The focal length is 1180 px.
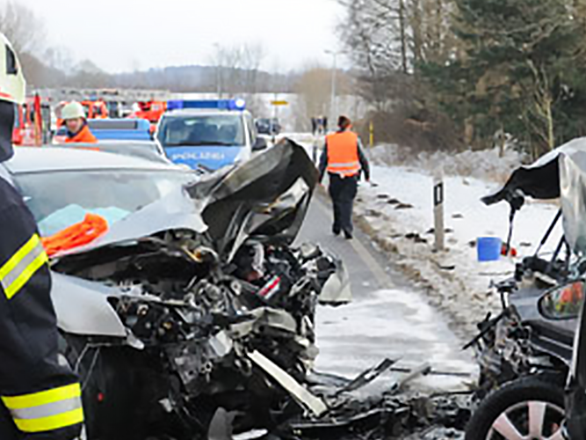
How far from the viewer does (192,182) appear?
6.45 metres

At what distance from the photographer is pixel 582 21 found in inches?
1086

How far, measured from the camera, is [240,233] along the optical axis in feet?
19.1

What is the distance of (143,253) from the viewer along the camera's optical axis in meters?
5.14

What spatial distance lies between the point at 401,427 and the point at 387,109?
3906cm

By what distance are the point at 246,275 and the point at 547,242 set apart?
25.0ft

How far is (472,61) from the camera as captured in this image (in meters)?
31.2

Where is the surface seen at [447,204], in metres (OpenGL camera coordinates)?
(2.49, 0.25, -18.96)

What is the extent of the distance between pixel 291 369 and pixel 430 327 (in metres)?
2.90

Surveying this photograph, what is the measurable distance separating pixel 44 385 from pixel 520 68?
2857 centimetres

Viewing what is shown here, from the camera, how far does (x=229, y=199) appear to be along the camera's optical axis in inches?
228

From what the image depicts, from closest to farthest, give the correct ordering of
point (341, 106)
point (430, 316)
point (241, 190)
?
point (241, 190)
point (430, 316)
point (341, 106)

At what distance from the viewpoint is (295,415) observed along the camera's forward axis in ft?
19.3

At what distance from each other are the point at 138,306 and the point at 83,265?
376mm

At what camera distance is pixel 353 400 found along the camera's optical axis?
6255 millimetres

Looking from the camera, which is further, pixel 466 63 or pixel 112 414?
pixel 466 63

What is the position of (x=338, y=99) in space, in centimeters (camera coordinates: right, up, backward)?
(302, 788, -7743)

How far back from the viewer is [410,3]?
44.1 metres

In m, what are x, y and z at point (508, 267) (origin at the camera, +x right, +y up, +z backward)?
(2.09, -0.46, -11.36)

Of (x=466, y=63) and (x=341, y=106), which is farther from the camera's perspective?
(x=341, y=106)

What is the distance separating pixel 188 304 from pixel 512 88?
26.7m

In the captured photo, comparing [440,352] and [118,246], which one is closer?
[118,246]

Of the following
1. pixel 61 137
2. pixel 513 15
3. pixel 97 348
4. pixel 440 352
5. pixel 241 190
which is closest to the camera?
pixel 97 348
